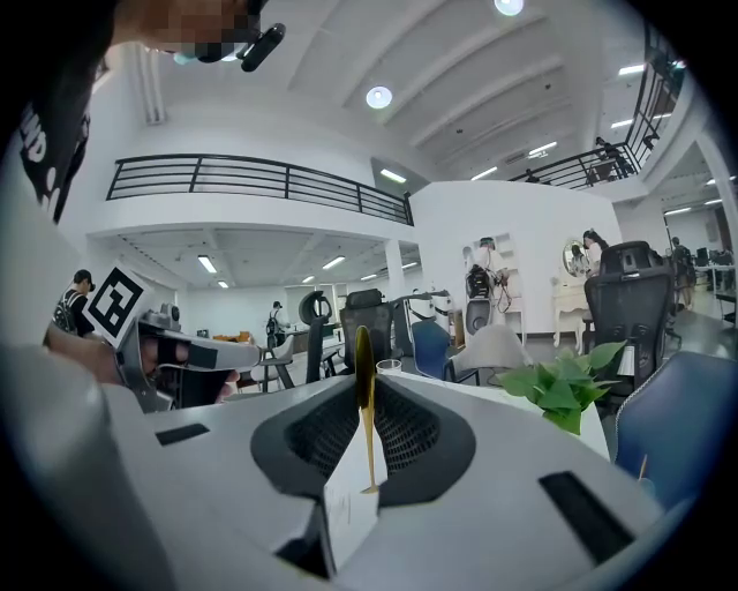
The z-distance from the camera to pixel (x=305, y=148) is 285 centimetres.
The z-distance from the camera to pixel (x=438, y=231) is 360 centimetres.
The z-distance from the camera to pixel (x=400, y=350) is 126 centimetres.
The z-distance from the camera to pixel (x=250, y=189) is 221 centimetres.
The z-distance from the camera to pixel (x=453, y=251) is 332 centimetres.
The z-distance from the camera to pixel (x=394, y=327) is 309 centimetres.
